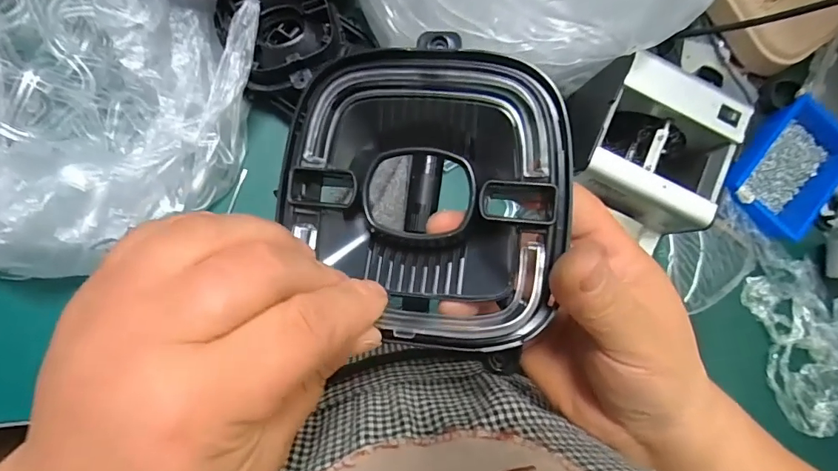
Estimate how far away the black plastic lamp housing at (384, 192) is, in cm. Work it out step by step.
Opposite edges: (426, 33), (426, 347)
Physical size ~ 13.3 cm
Apparent size = 347 - 33 = 314 px
Focal length ~ 460 px
Distance from the camera = focal length * physical size / apparent size = 460 * 13.3 / 314 = 19.5 cm
